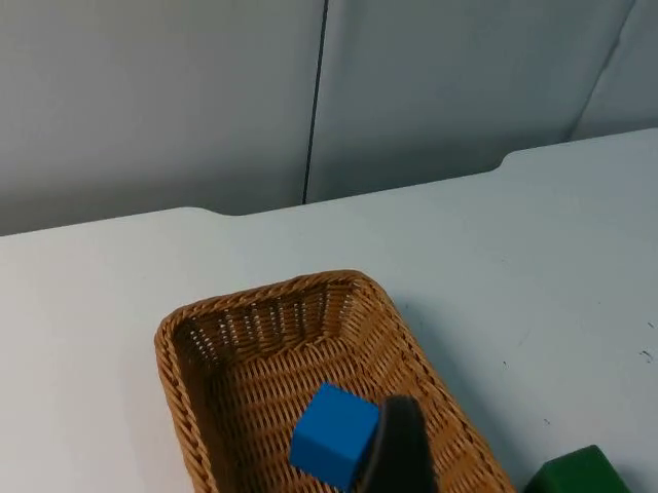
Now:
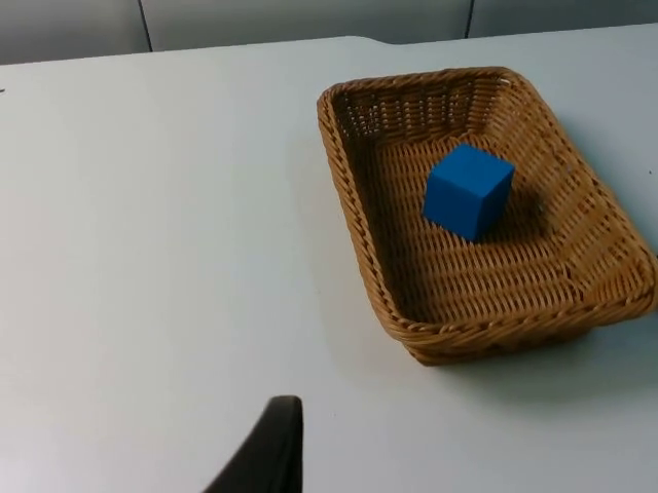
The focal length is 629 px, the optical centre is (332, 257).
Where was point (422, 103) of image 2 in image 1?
[273, 314]
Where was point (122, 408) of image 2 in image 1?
out of view
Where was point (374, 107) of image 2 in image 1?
[221, 326]
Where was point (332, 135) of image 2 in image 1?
[175, 388]
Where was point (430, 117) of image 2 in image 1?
[283, 326]
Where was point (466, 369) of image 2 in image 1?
out of view
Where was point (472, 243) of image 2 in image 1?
[345, 492]
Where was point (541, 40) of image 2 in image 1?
[380, 202]
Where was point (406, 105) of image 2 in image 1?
[256, 318]
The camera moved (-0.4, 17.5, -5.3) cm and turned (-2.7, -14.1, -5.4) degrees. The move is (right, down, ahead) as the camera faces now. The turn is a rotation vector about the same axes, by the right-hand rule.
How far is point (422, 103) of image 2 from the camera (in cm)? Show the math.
In image 1: (273, 314)
Lens distortion: small
With the camera's turn undone = (273, 314) rotated by (2.7, 14.1, 5.4) degrees = (425, 286)
Parallax in y = 286 - 103 = 183 px
Pixels from centre = 286 - 257 = 29 px
Depth = (focal length · move down - pixels from centre · move ahead) / parallax = (629 · 17.5 - 29 · (-5.3)) / 183 = (11007.5 - (-153.7)) / 183 = 11161.2 / 183 = 61.0 cm
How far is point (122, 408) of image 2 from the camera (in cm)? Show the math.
In image 1: out of view, so can't triangulate
Depth by eye ≈ 44.5 cm
